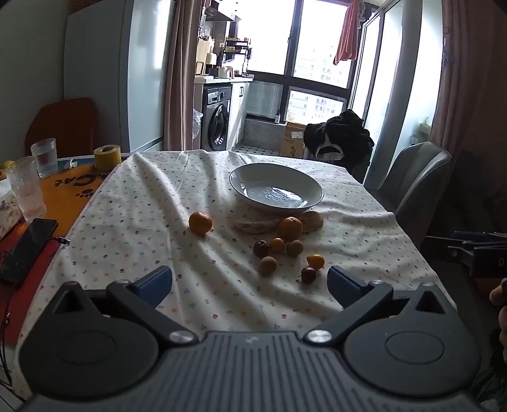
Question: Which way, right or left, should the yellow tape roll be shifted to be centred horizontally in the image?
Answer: right

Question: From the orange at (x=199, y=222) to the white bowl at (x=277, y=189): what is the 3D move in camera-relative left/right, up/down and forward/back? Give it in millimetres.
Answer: right by 146 mm, up by 69 mm, forward by 171 mm

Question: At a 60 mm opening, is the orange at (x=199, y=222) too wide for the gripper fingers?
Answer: no

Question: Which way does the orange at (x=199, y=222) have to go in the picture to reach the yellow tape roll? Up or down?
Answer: up

